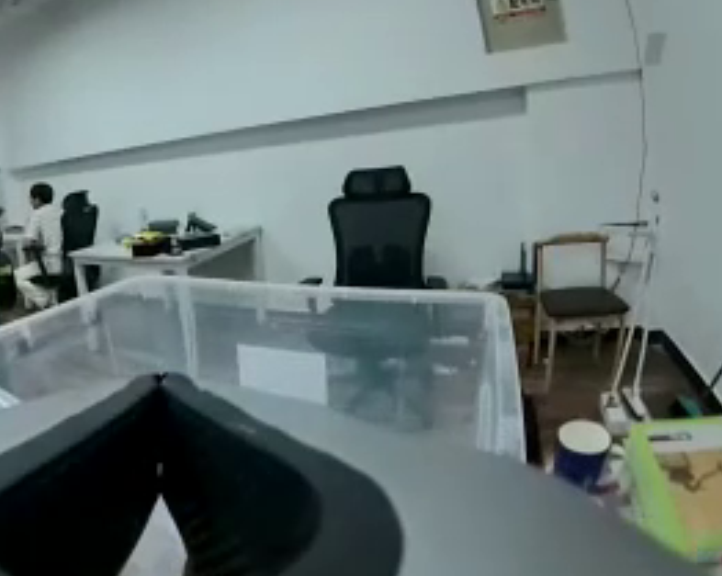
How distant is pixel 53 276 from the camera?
2.785 meters

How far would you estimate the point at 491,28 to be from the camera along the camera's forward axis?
2.236 metres

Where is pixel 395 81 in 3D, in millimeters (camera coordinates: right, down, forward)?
(276, -1202, 2432)

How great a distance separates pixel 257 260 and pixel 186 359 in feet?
7.931

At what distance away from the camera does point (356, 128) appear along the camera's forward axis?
264.6cm

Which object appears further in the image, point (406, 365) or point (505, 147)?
point (505, 147)

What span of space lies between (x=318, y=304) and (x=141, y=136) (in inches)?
117.66

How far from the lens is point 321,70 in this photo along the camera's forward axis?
8.109ft

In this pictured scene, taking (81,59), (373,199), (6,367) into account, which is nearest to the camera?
(6,367)

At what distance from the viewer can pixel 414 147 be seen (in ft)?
8.644

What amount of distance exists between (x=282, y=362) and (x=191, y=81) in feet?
8.947

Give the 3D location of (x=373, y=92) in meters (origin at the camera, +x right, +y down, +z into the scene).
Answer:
(0.139, -1.165, 2.479)

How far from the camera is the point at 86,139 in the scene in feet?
9.692

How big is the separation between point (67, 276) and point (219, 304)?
2.979 metres

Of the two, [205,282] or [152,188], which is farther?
[152,188]

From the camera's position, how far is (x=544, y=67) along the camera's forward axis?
2269mm

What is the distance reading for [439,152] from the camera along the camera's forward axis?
2624mm

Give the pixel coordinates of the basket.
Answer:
(334, 343)
